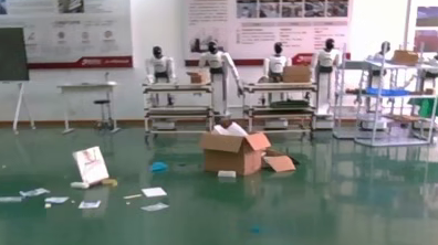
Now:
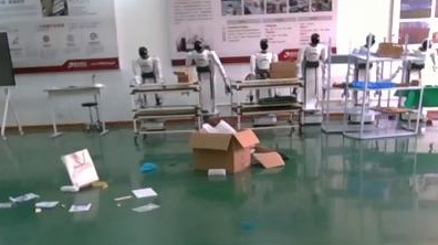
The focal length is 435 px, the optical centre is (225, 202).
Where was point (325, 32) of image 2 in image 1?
[340, 38]
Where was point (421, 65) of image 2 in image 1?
[436, 74]
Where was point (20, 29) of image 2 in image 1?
[36, 24]
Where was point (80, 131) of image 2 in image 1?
[91, 128]
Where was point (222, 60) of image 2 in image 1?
[236, 62]
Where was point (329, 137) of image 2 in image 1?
[340, 143]
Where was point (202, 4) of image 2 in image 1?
[218, 6]
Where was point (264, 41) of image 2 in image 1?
[279, 44]
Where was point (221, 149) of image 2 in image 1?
[232, 151]
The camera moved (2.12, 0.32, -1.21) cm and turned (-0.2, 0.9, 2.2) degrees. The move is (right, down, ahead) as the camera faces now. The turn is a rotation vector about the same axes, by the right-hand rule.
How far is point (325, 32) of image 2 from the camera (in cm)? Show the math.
Match in image 1: (340, 38)
Lens distortion: small
With the camera's turn undone = (340, 38) rotated by (0.2, -0.9, -2.2) degrees = (326, 33)
Shift in x = 326 − 325 = 1 px, too small to triangulate
Depth ≈ 669.1 cm
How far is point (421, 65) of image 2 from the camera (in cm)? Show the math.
Match in image 1: (436, 74)
Lens distortion: small
With the camera's turn undone = (436, 74) rotated by (0.2, -0.9, -2.2) degrees = (423, 65)
Shift in x = 423 − 421 = 2 px, too small to triangulate
Depth ≈ 620.3 cm
